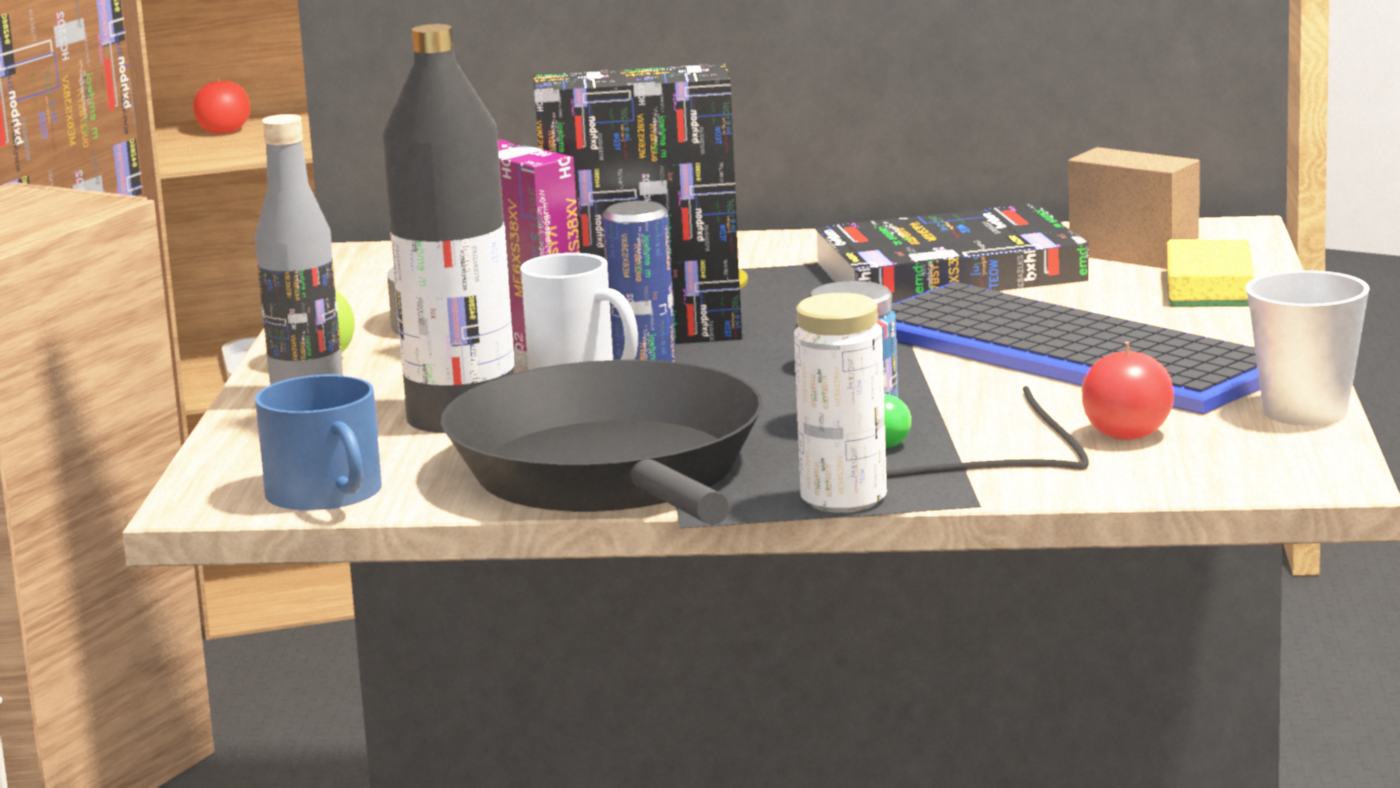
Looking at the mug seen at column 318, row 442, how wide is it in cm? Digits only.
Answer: 9
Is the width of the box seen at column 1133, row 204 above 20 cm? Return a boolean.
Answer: false
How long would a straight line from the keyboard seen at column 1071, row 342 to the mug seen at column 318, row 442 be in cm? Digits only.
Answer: 63
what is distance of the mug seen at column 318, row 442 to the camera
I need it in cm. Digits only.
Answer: 218
